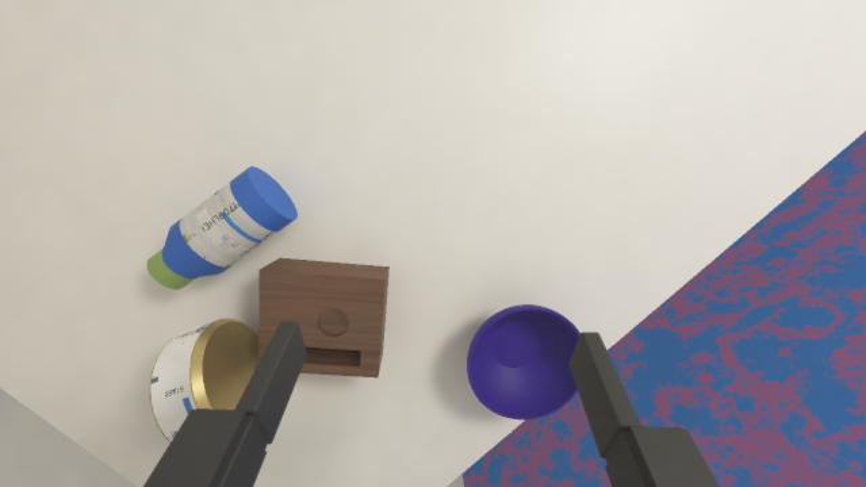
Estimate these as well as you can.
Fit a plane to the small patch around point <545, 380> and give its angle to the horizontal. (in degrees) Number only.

48

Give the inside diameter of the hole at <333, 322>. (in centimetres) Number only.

2

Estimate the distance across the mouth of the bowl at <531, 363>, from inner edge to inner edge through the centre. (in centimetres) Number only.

9

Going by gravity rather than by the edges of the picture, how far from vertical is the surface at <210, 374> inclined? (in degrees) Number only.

0

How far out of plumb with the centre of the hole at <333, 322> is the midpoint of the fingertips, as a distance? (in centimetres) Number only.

8

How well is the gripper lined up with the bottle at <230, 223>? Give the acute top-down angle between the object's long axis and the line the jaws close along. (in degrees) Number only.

37

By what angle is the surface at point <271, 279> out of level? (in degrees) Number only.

0

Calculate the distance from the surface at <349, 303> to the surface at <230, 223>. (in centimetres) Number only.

9

